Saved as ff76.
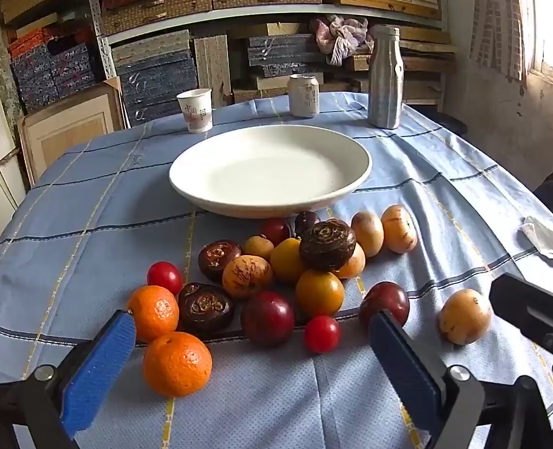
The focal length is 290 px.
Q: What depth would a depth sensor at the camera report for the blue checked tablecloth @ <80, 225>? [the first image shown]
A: Estimated at 0.331 m.
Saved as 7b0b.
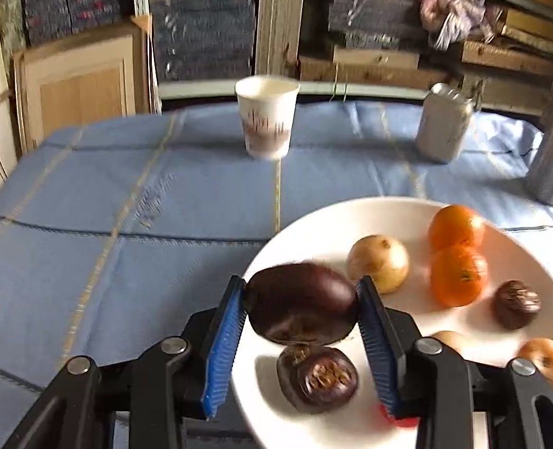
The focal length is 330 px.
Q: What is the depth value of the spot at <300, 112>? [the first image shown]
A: The depth is 0.580 m.
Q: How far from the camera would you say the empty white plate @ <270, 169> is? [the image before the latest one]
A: About 0.392 m.
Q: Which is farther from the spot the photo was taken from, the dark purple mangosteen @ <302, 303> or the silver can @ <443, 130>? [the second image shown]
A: Looks like the silver can.
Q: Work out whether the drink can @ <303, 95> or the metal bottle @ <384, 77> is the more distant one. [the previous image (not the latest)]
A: That would be the drink can.
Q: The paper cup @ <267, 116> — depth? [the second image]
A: It's 0.340 m away.
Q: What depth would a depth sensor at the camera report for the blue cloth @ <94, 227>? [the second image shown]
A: That's 0.295 m.
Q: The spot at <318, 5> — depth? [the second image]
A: Roughly 1.049 m from the viewpoint.
